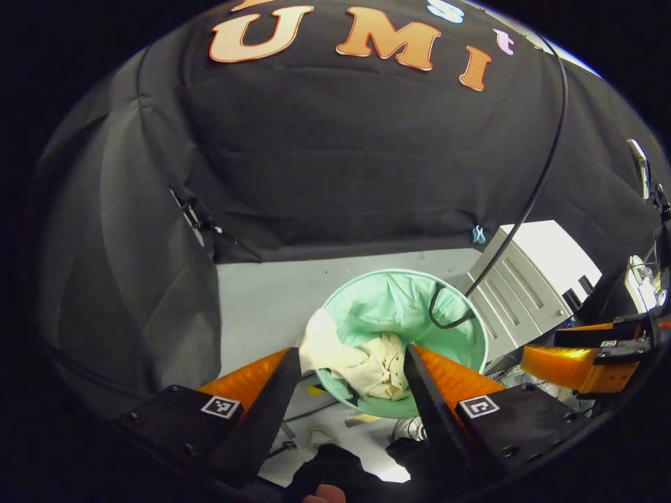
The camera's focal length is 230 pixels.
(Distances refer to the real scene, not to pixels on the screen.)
The segment joining point (x=357, y=237) and point (x=262, y=283) has a length of 53.1 cm.
In this photo, of point (x=533, y=267) and point (x=357, y=237), the more distant one is point (x=357, y=237).
Measured from the camera, the closer of point (x=177, y=200) and point (x=249, y=305) is point (x=177, y=200).
